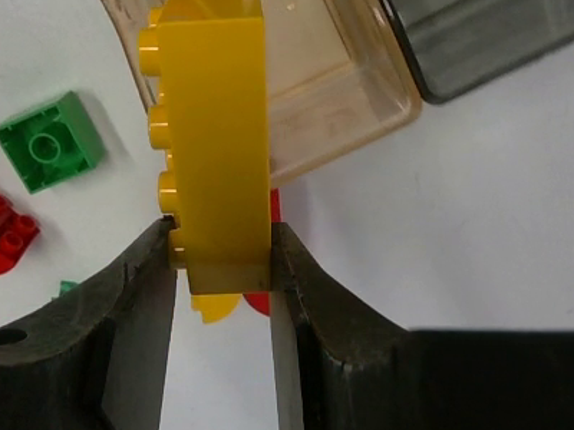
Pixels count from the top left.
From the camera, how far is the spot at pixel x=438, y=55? 8.0 in.
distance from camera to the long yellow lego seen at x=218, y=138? 4.4 in.
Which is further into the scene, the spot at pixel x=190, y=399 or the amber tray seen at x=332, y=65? The spot at pixel x=190, y=399.
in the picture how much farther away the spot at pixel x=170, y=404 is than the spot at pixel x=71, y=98 3.6 in.
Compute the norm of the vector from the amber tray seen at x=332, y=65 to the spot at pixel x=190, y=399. 7.8 in.
